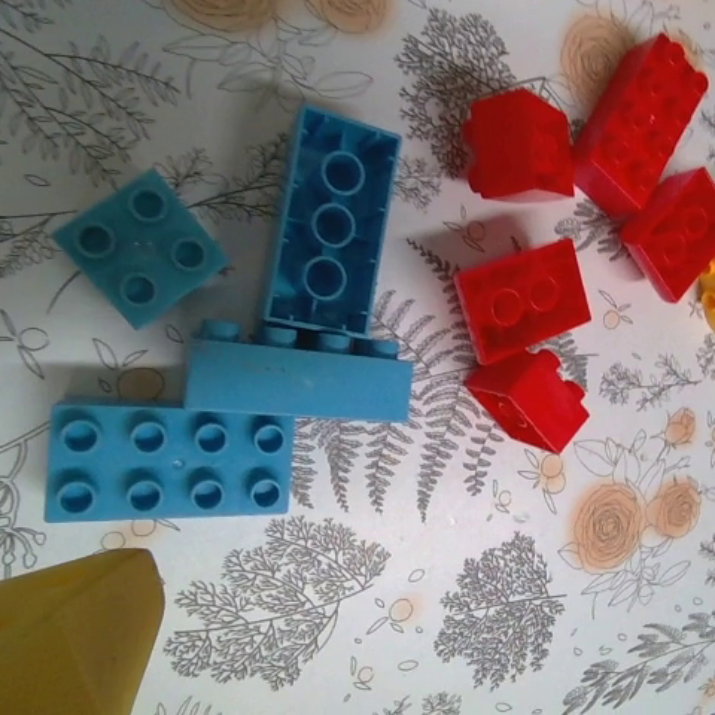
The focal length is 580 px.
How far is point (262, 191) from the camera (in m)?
0.18
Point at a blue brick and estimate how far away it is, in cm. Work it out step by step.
Pixel: (139, 245)
Edge pixels: (96, 285), (186, 209)
Span in the image = √((186 - 96)² + (285 - 209)²) = 118 px
Physical span ≈ 3.1 cm
Distance = focal length × physical span / span in the image = 580 × 3.1 / 118 = 15.2 cm
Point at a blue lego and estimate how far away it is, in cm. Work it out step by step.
Pixel: (323, 267)
Edge pixels: (312, 328), (351, 120)
Span in the image = √((351 - 312)² + (328 - 120)²) = 212 px
Physical span ≈ 6.3 cm
Distance = focal length × physical span / span in the image = 580 × 6.3 / 212 = 17.2 cm
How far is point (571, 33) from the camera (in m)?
0.23
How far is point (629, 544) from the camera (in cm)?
26.1
